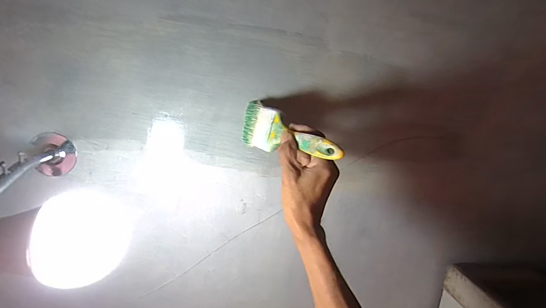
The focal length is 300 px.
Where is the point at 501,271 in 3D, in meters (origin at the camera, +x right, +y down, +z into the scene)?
(0.509, 0.261, 0.672)

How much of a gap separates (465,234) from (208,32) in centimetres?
69.6

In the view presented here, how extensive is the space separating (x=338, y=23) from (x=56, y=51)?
0.42 metres

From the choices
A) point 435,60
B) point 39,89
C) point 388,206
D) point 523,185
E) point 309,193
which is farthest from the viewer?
point 523,185

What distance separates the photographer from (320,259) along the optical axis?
34.8 centimetres

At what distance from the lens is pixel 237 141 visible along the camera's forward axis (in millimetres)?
502

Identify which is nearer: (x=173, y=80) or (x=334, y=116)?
(x=173, y=80)

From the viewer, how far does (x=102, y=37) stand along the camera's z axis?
1.429 ft

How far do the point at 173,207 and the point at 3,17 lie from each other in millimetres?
354

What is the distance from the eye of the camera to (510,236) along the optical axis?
0.67 m

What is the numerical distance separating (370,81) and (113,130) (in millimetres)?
430

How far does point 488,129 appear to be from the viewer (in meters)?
0.57

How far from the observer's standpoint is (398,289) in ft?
2.12

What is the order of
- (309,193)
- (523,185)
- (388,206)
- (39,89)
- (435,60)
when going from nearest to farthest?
(309,193), (39,89), (435,60), (388,206), (523,185)

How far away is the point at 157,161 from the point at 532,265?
76.8cm

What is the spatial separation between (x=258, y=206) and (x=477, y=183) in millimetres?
451

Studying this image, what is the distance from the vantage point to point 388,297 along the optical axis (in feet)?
2.10

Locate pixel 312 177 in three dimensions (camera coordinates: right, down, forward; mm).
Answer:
(48, 29, 372)

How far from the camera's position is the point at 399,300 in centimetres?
64.8

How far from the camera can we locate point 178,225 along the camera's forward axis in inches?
20.72

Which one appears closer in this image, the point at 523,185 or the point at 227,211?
the point at 227,211

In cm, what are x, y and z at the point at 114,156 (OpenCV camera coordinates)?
(-25.2, 0.4, 48.0)
